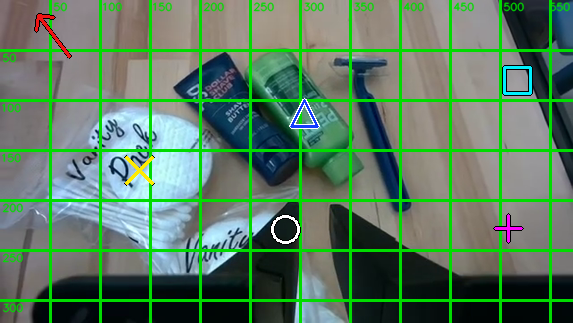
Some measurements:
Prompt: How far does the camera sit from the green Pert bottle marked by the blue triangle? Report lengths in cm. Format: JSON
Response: {"answer_cm": 18.0}

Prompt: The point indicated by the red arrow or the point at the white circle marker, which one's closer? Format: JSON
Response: {"answer": "point at the white circle marker"}

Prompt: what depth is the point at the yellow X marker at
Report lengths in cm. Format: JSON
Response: {"answer_cm": 16.2}

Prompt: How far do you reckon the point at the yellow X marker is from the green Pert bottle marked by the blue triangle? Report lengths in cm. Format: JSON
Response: {"answer_cm": 10.2}

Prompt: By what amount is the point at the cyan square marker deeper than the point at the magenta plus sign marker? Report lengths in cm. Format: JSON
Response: {"answer_cm": 4.0}

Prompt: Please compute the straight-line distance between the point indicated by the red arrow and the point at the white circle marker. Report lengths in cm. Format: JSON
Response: {"answer_cm": 25.9}

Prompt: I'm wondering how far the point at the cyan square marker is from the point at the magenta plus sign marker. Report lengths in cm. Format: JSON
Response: {"answer_cm": 12.6}

